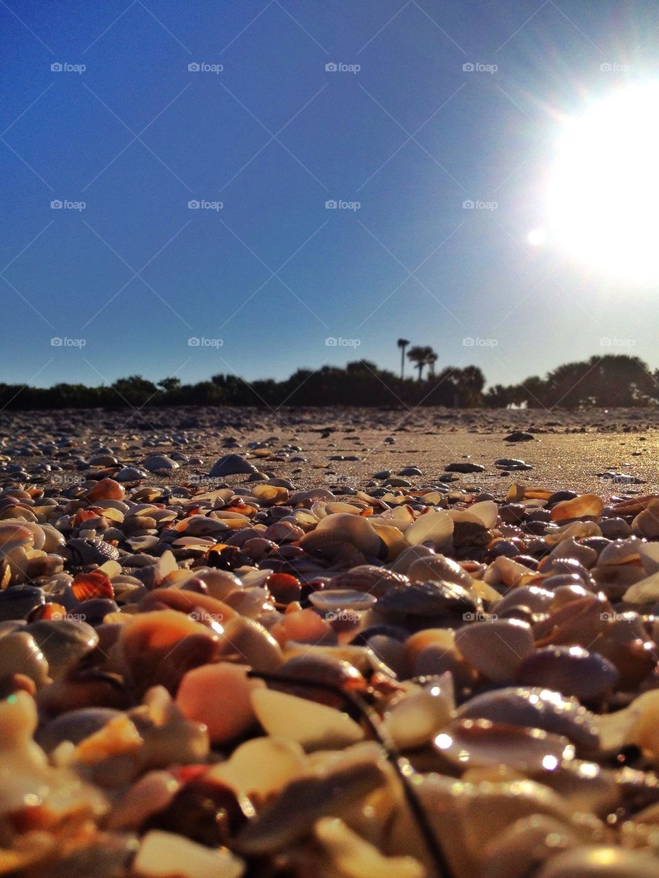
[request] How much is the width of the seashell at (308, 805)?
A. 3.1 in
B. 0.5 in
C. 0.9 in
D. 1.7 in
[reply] C
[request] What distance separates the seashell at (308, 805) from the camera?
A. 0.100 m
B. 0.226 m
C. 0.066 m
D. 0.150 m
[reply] D
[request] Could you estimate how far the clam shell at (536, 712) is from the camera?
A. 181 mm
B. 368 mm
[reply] A
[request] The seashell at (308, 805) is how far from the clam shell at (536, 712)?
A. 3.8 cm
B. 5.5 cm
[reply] B
